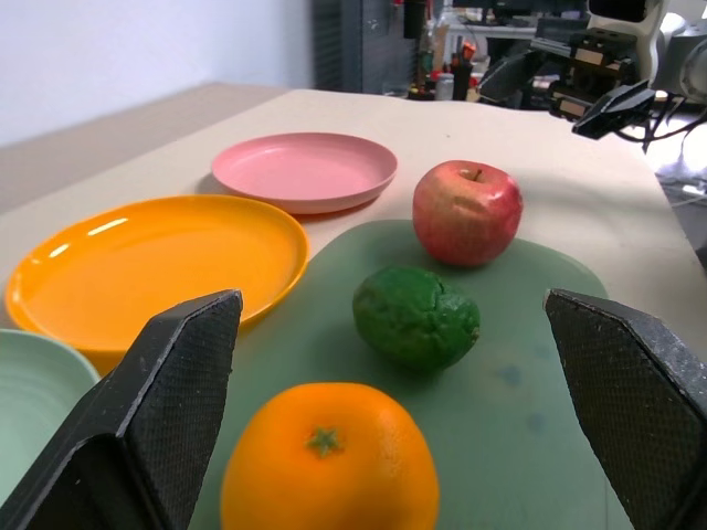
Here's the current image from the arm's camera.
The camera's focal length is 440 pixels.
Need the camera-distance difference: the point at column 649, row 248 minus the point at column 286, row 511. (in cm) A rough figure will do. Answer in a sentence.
The difference in camera distance, the point at column 649, row 248 minus the point at column 286, row 511, is 22 cm.
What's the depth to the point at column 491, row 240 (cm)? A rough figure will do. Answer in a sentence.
The point at column 491, row 240 appears at a camera distance of 29 cm.
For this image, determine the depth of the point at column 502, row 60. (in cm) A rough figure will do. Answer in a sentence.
In camera coordinates, the point at column 502, row 60 has a depth of 34 cm.
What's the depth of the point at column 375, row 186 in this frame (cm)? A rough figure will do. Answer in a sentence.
The range from the camera to the point at column 375, row 186 is 45 cm.
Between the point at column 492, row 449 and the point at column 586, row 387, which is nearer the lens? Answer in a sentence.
Looking at the point at column 586, row 387 and the point at column 492, row 449, the camera sits closer to the point at column 586, row 387.
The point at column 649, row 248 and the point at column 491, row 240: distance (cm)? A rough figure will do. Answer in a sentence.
Between the point at column 649, row 248 and the point at column 491, row 240, the distance is 16 cm.
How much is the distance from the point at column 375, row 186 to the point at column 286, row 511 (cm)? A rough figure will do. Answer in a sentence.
The point at column 286, row 511 lies at a distance from the point at column 375, row 186 of about 36 cm.
